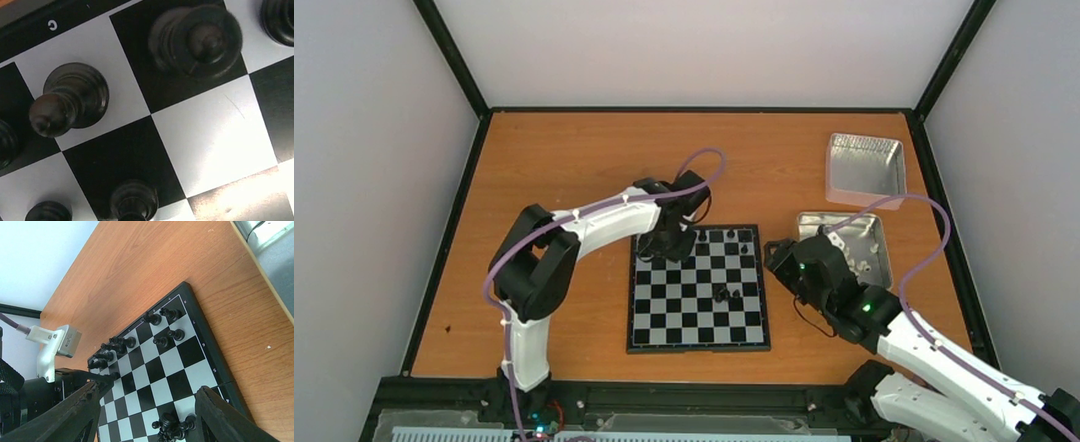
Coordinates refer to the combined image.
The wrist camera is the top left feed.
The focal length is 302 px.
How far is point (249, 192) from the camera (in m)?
0.100
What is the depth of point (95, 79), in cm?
8.5
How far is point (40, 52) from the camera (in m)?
0.090
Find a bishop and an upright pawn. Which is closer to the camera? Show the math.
Bishop: pixel (68, 102), depth ≈ 6.5 cm
Upright pawn: pixel (133, 207), depth ≈ 8.9 cm
Comparison: 6.5 < 8.9
Answer: bishop
